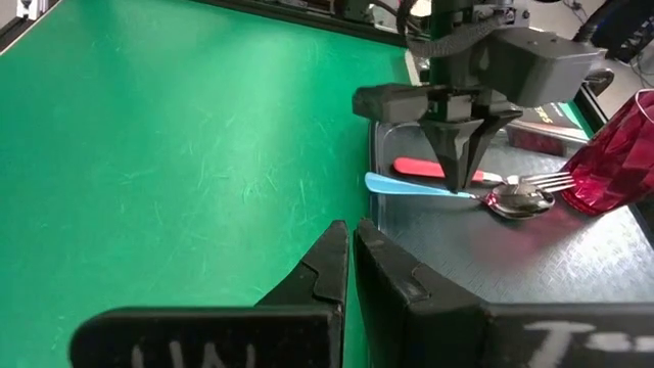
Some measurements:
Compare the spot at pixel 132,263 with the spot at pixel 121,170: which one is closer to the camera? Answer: The spot at pixel 132,263
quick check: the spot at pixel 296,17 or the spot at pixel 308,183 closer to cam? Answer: The spot at pixel 308,183
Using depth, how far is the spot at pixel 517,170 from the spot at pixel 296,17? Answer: 0.353 m
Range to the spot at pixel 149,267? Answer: 0.238 m
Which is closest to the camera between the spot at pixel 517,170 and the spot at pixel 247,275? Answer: The spot at pixel 247,275
